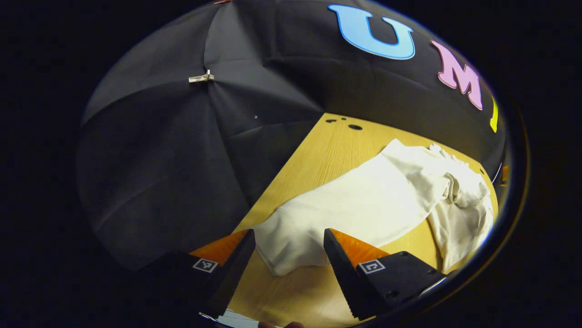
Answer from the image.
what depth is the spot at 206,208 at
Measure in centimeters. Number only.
44.7
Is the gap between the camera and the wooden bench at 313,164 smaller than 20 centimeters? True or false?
false
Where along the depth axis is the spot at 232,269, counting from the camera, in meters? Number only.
0.067
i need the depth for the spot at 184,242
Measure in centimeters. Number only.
35.7
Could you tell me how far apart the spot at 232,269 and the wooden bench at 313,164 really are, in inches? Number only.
10.1
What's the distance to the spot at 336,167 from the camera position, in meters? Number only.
0.283
